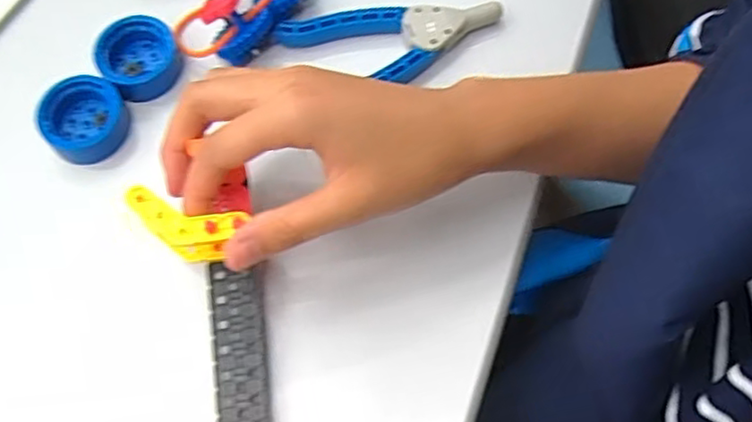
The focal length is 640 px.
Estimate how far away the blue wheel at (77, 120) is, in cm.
37.4
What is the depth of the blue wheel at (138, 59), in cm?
38.3
